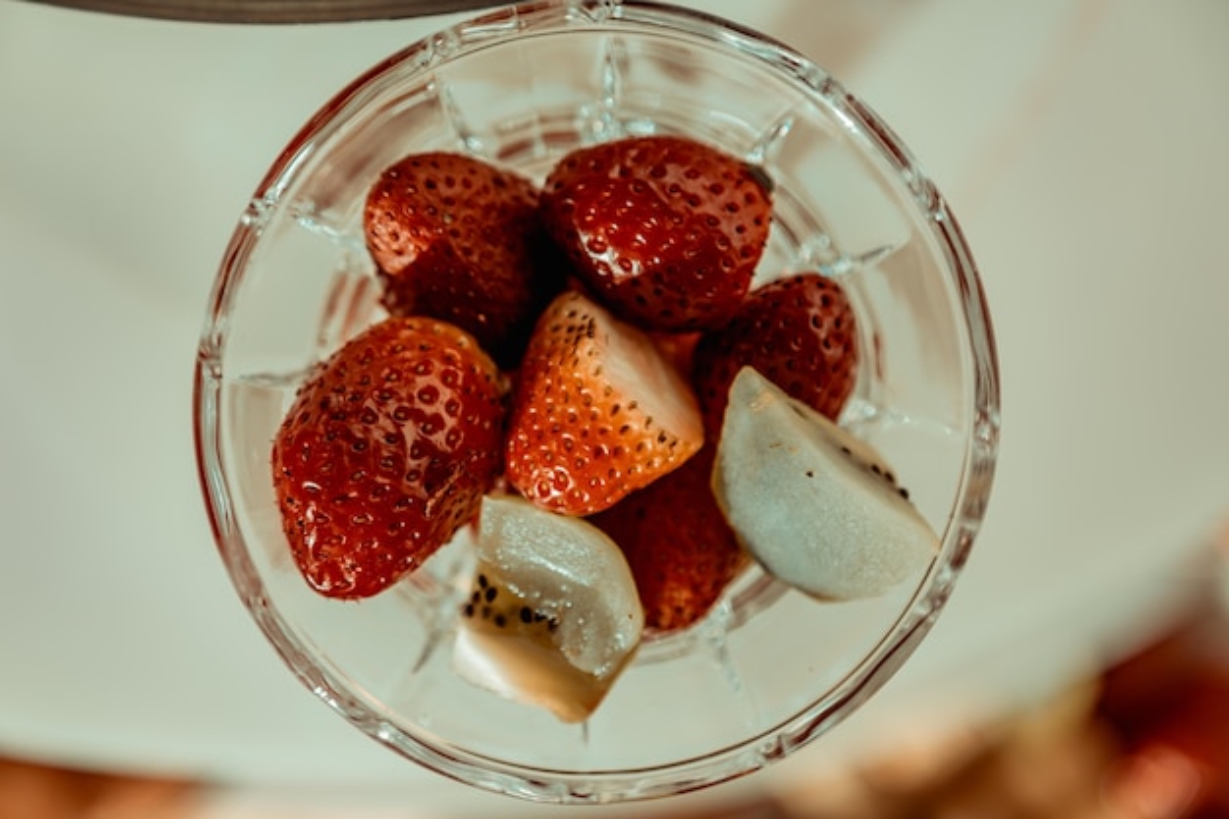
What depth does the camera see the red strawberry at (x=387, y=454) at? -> The depth is 25.9 cm.
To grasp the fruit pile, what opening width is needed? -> I'd put it at 8.0 cm.
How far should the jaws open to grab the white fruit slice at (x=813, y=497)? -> I'd estimate 2.1 cm.
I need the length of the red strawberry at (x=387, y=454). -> 3.9 cm, roughly.
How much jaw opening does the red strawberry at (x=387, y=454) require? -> Approximately 2.7 cm.
